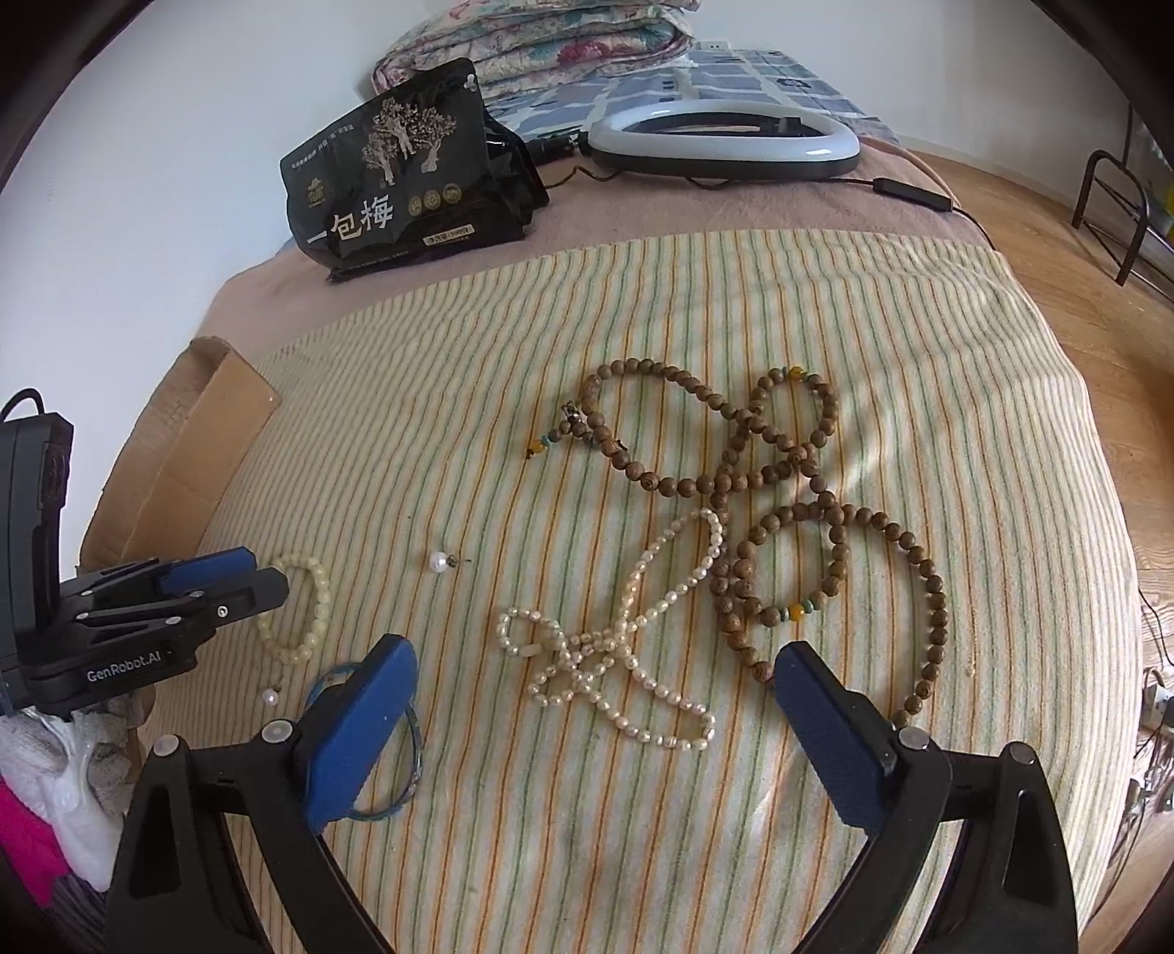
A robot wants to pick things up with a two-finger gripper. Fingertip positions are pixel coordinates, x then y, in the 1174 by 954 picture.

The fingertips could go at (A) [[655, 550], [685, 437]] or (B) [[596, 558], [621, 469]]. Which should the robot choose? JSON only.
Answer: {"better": "A", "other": "finger_hits_object"}

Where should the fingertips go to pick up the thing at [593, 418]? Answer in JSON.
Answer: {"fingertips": [[661, 531], [685, 451]]}

